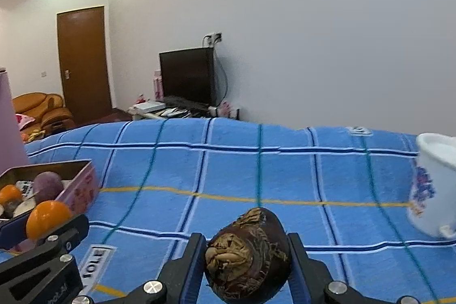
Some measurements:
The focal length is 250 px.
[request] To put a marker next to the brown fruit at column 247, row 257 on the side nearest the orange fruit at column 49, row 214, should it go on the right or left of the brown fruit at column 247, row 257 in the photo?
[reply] Left
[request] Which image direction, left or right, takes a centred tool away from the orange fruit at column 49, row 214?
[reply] Right
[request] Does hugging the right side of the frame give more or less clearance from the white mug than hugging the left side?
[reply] Less
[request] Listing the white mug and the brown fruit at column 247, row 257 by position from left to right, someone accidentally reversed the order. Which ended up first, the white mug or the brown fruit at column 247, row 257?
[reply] The white mug
